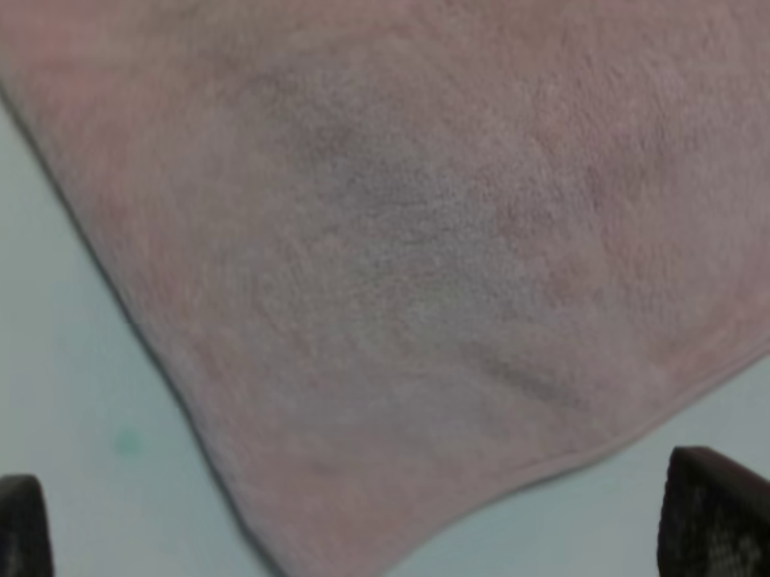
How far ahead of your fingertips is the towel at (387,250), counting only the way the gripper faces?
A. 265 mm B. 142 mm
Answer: B
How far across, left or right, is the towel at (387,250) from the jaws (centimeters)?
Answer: right 1.4 cm
